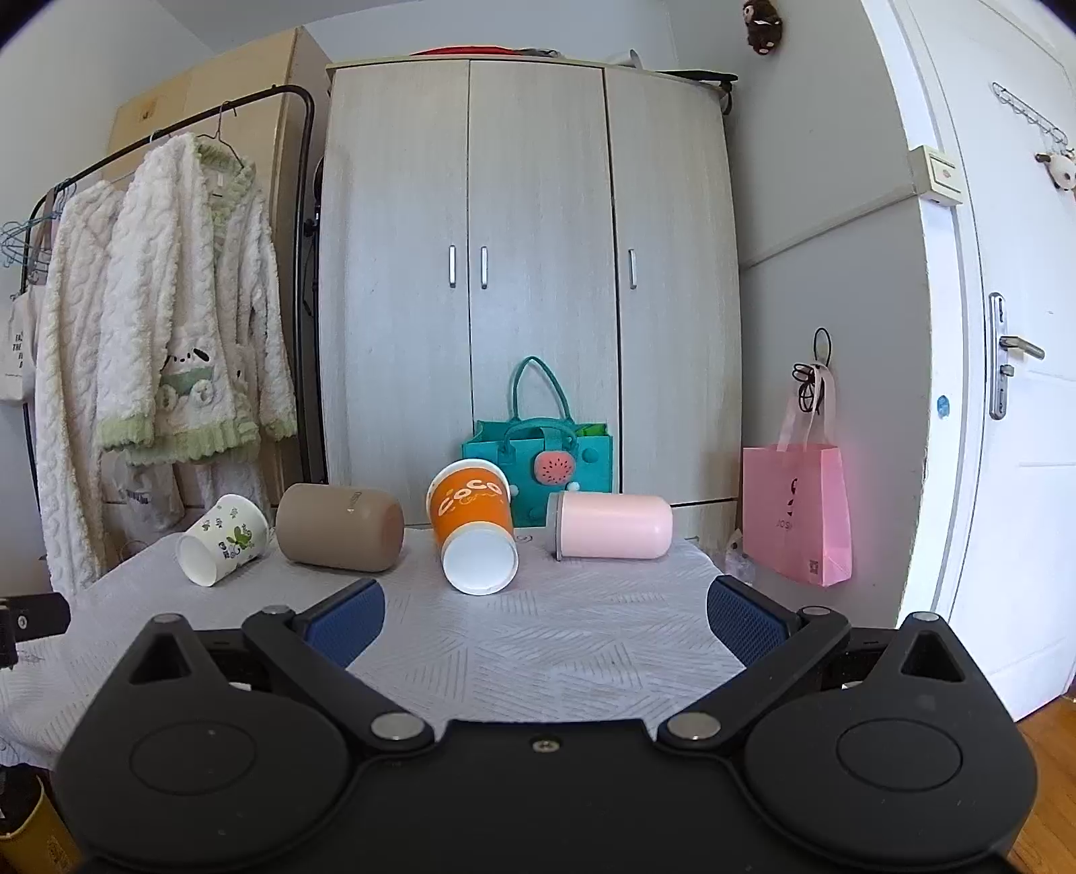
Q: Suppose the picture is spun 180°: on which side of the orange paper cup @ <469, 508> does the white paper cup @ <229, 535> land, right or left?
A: right
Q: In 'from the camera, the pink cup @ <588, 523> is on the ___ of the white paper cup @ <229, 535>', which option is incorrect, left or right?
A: left
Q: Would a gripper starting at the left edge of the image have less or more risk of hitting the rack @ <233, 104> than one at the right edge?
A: more
